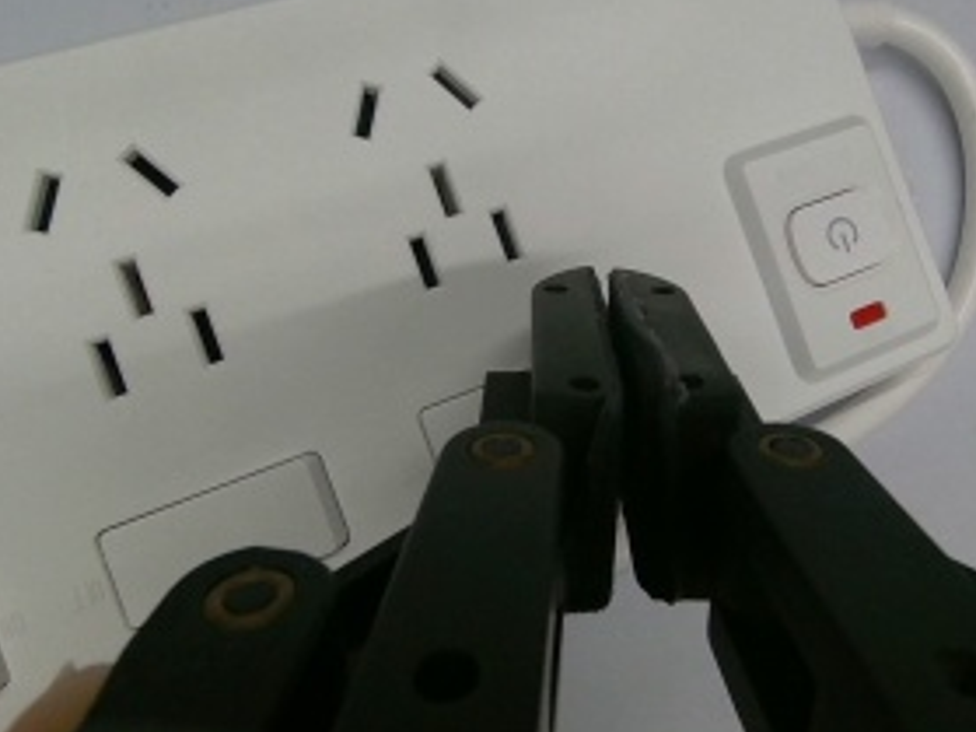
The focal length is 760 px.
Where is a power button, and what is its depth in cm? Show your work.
Location: (841, 232)
Opposite edges: (825, 200), (854, 272)
Span in pixels = sqrt((854 - 825)**2 + (272 - 200)**2) = 78 px
Actual span ~ 1.2 cm
Depth = focal length * actual span / span in pixels = 760 * 1.2 / 78 = 11.7 cm
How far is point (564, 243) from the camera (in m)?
0.112
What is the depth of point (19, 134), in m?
0.098
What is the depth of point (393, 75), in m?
0.108
